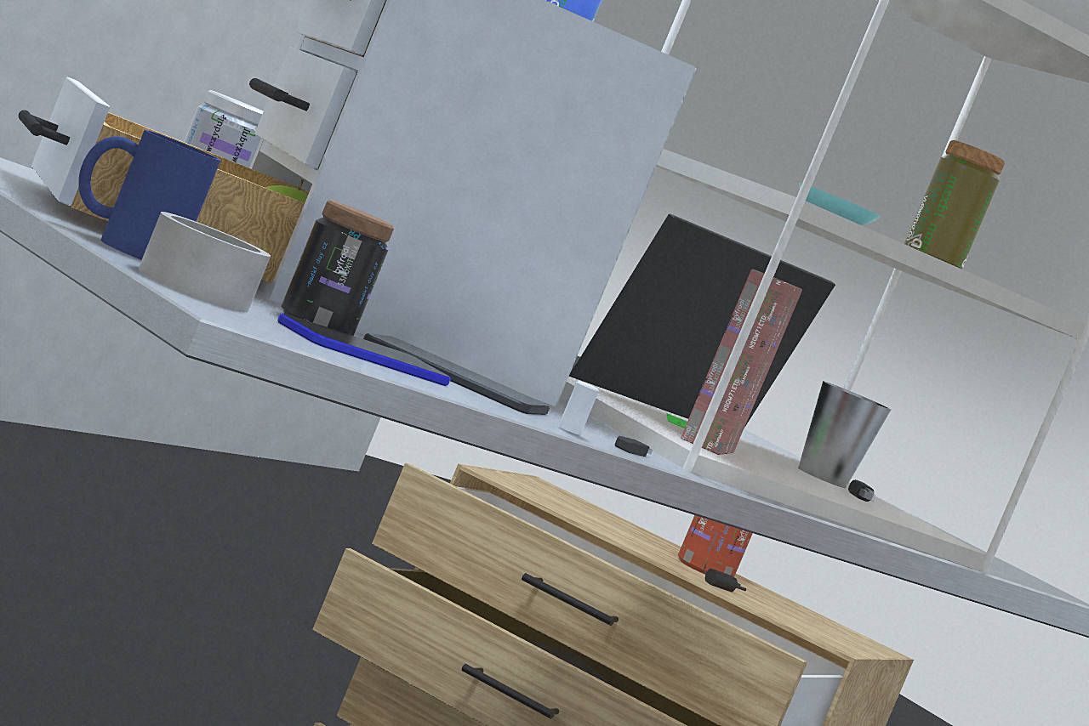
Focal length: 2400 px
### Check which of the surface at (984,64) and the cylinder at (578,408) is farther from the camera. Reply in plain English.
It would be the surface at (984,64).

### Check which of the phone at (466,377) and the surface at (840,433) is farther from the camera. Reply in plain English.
It would be the surface at (840,433).

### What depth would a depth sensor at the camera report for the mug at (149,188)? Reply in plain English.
It's 1.96 meters away.

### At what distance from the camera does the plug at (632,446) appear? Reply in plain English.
Roughly 2.03 meters from the viewpoint.

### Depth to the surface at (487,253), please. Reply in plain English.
That's 2.13 meters.

